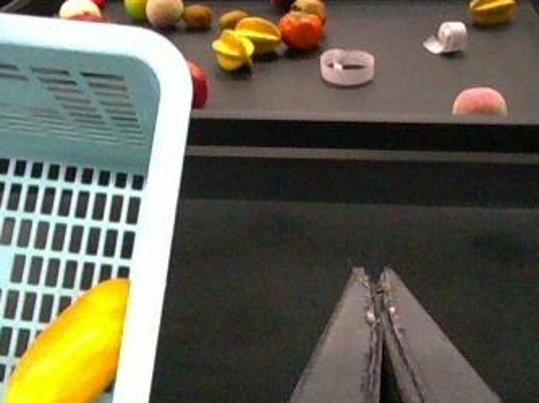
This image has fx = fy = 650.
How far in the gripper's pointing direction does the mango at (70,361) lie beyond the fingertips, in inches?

8.4

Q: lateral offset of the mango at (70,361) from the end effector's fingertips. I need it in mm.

162 to the left

